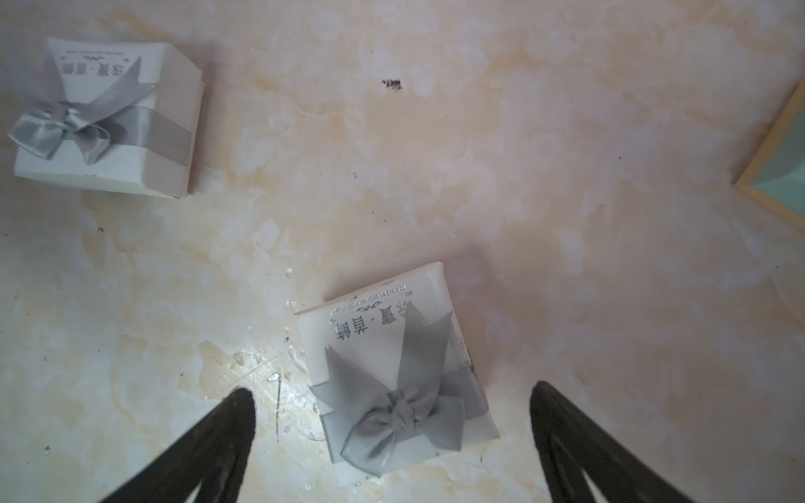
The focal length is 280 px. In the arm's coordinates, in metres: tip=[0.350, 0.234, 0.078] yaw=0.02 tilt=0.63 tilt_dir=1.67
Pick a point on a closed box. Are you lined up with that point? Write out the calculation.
Closed box: at (378, 344)
Going straight down, the gripper lands at: (397, 374)
Gap right in the image ≈ -0.009 m
Gap up in the image ≈ 0.011 m
Image right, in the arm's axes = (cos(yaw), sin(yaw)) = (cos(0.02), sin(0.02)) = (1.000, 0.020)
Image up, in the arm's axes = (-sin(yaw), cos(yaw)) = (-0.020, 1.000)
Move = gap right · image right + gap up · image up = -0.009 · (1.000, 0.020) + 0.011 · (-0.020, 1.000) = (-0.009, 0.011) m
Target = tip + move = (0.350, 0.234) + (-0.009, 0.011) = (0.341, 0.245) m
Length of the move = √((-0.009)² + 0.011²) = 0.014 m
Lined up (within 0.02 m)? 0.014 < 0.02, so yes
